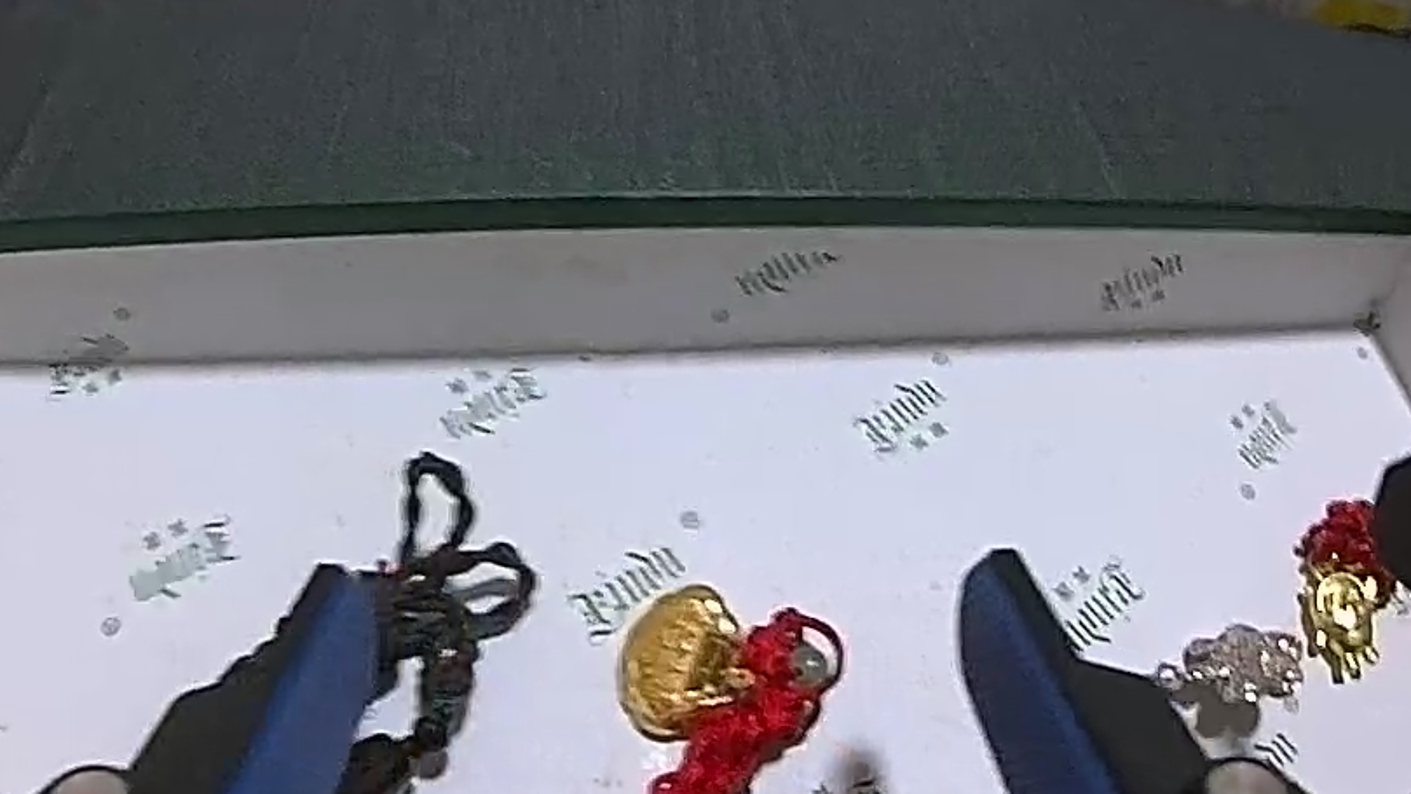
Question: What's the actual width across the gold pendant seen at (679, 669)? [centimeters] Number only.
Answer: 2.0

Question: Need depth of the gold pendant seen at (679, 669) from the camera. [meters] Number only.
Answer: 0.143

